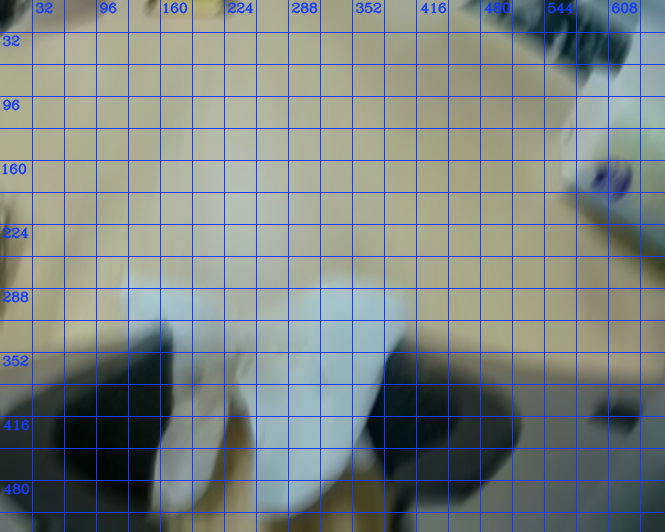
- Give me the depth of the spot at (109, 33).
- 24.6 cm
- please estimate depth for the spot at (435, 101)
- 24.1 cm
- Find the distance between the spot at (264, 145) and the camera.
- 18.0 cm
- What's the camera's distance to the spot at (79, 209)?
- 13.1 cm
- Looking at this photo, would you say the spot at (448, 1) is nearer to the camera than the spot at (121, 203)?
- No
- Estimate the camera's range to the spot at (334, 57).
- 26.0 cm
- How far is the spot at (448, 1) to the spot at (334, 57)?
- 48.6 cm
